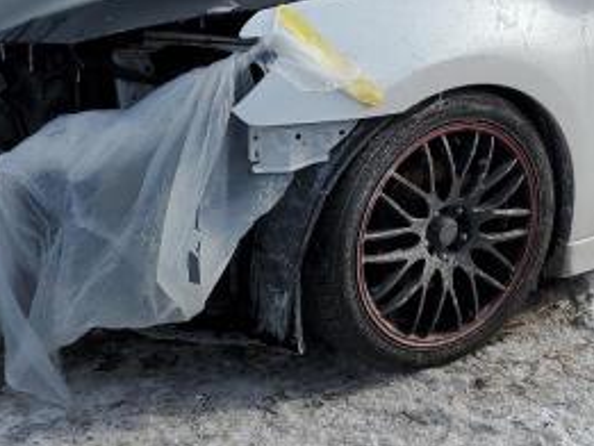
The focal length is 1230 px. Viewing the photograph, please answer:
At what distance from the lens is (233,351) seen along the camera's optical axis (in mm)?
3283

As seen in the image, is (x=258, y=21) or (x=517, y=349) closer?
(x=258, y=21)

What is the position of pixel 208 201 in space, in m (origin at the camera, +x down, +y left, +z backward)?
(-0.05, 0.19, -2.74)

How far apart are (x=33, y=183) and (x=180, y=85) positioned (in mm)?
419

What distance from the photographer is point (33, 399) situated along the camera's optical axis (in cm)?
304

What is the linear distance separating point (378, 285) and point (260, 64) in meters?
0.63

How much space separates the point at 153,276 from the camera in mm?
2763

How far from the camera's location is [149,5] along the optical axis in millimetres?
2779

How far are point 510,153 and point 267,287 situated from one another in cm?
71

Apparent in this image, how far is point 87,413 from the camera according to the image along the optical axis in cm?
299

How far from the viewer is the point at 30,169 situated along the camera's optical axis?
290cm

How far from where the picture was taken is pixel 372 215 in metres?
2.91

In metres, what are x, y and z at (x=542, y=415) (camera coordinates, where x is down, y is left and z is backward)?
(0.47, -0.59, -2.97)

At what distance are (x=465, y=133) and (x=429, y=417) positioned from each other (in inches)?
27.0

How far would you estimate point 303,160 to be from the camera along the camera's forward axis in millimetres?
2730

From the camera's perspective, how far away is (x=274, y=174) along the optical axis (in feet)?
9.01

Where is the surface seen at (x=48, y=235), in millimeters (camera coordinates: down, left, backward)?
(24, 562, -2936)

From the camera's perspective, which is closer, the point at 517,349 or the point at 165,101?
the point at 165,101

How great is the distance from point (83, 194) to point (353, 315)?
68 cm

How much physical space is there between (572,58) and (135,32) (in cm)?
108
